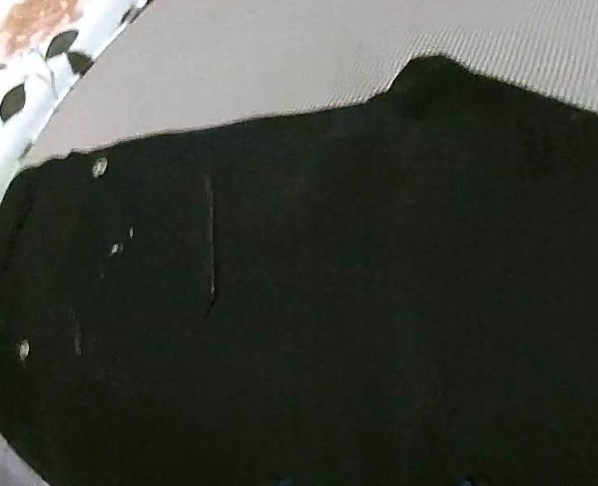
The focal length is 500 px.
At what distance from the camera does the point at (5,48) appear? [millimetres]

about 562 mm

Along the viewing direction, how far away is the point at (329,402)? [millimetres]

about 160 mm

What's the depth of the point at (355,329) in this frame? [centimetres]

about 17.0 cm

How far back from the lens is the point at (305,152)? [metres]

about 0.232 m

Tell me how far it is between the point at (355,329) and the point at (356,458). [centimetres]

about 4.5 cm

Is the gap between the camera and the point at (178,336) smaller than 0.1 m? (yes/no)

no

